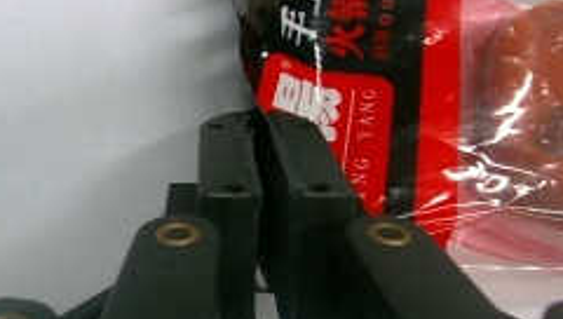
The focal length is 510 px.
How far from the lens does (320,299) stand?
0.08m

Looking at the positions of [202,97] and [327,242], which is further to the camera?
[202,97]

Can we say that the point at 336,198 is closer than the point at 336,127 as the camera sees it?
Yes

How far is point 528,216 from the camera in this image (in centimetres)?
11.9

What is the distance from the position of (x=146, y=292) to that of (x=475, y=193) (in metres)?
0.08

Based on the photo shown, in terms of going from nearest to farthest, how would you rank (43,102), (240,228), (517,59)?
(240,228), (43,102), (517,59)

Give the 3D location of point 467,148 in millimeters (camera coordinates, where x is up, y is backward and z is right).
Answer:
(2, -119, 41)

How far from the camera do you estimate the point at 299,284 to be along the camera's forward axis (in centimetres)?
8.2

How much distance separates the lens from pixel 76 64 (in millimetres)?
113

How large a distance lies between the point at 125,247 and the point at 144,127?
0.03 m

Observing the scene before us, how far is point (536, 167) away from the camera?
4.79 inches

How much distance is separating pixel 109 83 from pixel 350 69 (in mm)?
54

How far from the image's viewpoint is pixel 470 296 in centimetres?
6.5

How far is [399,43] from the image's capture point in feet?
0.40

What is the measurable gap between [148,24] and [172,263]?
0.07 meters

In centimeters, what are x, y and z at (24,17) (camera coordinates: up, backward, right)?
(3.3, -11.3, -6.0)

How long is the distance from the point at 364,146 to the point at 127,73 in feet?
0.18

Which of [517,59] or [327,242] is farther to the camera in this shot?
[517,59]

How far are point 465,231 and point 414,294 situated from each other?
0.184 ft

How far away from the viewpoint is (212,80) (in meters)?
0.12

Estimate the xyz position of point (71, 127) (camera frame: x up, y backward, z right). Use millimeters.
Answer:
(7, -106, -46)

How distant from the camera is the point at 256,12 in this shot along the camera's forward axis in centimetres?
11.3

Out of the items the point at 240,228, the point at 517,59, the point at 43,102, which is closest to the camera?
the point at 240,228
